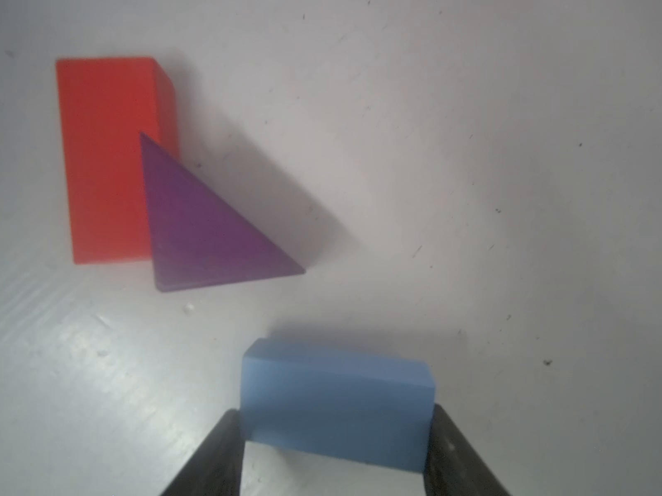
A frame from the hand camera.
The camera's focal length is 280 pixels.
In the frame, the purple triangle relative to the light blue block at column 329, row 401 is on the left.
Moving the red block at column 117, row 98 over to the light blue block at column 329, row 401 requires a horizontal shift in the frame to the right.
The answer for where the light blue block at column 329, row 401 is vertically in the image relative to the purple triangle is down.
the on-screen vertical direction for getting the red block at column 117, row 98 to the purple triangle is down
